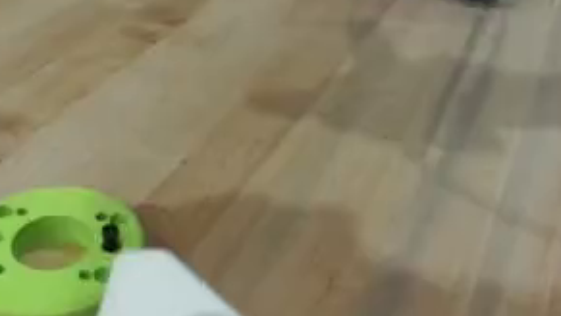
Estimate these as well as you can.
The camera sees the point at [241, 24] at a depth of 59.3 cm.
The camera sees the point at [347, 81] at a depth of 53.8 cm.
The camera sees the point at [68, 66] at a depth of 51.0 cm.
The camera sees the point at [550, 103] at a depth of 54.5 cm.
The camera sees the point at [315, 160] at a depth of 45.5 cm.
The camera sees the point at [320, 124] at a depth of 48.8 cm.
